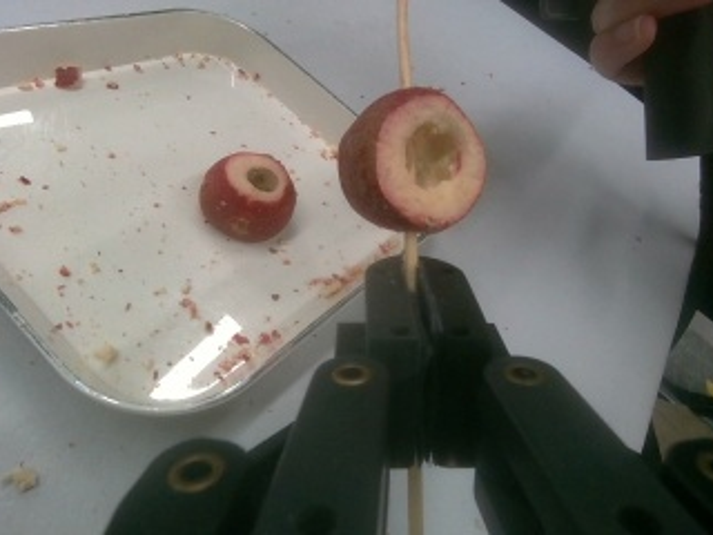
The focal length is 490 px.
**Question:** What's the camera's distance to the point at x=680, y=139, in mm? A rough figure will do. Answer in a sentence.
**Answer:** The camera's distance to the point at x=680, y=139 comes out to 173 mm.

**Question:** What's the camera's distance to the point at x=143, y=424, in mm? A rough figure will do. Answer in a sentence.
**Answer:** The camera's distance to the point at x=143, y=424 comes out to 126 mm.

**Question:** What's the camera's distance to the tray at x=112, y=266, in mm? A rough figure will do. Answer in a sentence.
**Answer:** The camera's distance to the tray at x=112, y=266 comes out to 146 mm.

**Question:** What's the camera's distance to the point at x=653, y=351, in mm? A rough figure will do. Answer in a sentence.
**Answer:** The camera's distance to the point at x=653, y=351 comes out to 225 mm.

**Question:** What's the camera's distance to the point at x=522, y=41, in mm? A rough figure will do. Answer in a sentence.
**Answer:** The camera's distance to the point at x=522, y=41 comes out to 410 mm.

**Question:** What's the camera's distance to the point at x=65, y=81, in mm? A rough figure will do. Answer in a sentence.
**Answer:** The camera's distance to the point at x=65, y=81 comes out to 182 mm.

**Question:** Is the point at x=301, y=59 in excess of 510 mm from the lens?
**Answer:** no

**Question:** Depth estimate for the point at x=469, y=45, please. (Unit: mm) A rough figure will do. Answer in a sentence.
**Answer:** Seen from the camera, the point at x=469, y=45 lies at a depth of 360 mm.

